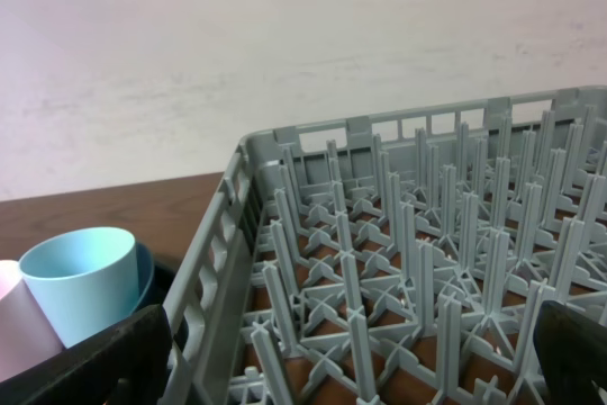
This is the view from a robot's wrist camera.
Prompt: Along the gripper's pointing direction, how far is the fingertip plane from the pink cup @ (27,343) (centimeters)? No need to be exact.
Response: The pink cup @ (27,343) is 13 cm ahead.

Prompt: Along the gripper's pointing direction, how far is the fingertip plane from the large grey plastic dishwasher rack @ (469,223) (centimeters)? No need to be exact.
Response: The large grey plastic dishwasher rack @ (469,223) is 21 cm ahead.

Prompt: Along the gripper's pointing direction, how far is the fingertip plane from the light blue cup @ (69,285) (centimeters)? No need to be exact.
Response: The light blue cup @ (69,285) is 14 cm ahead.

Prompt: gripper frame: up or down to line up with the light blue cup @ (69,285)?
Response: For pointing at the light blue cup @ (69,285), the required vertical shift in the gripper frame is down.

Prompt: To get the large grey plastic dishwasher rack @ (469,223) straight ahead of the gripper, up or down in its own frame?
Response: To aim directly at the large grey plastic dishwasher rack @ (469,223), the end effector must shift, in its own frame, down.

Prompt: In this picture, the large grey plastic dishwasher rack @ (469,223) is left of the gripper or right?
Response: Right, no doubt.

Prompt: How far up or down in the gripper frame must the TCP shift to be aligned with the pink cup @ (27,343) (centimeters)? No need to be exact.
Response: The TCP, moving up or down in the gripper frame to center on the pink cup @ (27,343), needs to go 14 cm down.

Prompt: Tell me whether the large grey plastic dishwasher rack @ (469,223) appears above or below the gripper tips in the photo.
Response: The large grey plastic dishwasher rack @ (469,223) appears above the gripper tips in the photo.

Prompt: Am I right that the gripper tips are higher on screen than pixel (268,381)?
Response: Yes.

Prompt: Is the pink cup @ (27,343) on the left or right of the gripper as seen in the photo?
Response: Easy: left.

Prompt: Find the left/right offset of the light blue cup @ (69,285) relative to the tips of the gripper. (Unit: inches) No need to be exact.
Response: Probably 8 in left.

